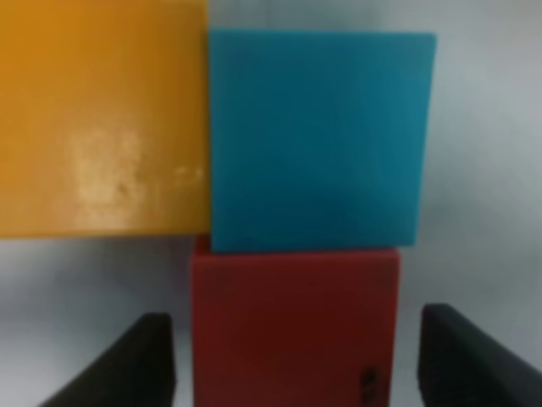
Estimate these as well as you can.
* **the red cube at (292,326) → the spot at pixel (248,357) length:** 1 cm.
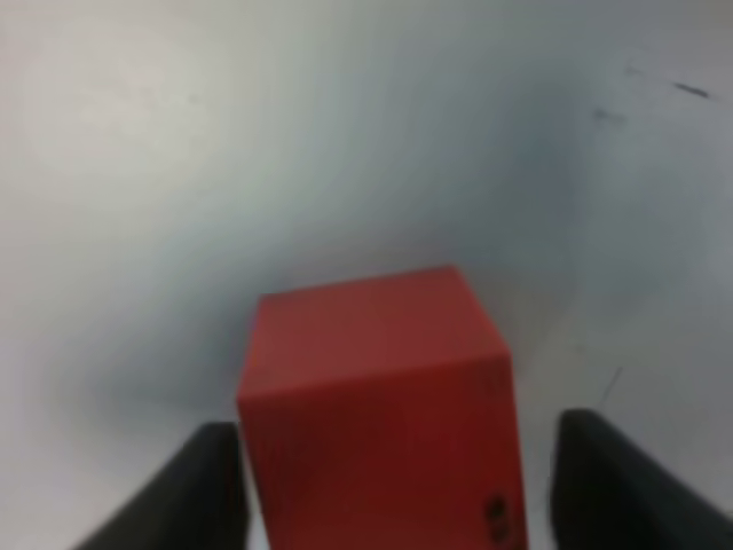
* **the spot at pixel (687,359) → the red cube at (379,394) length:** 8 cm.
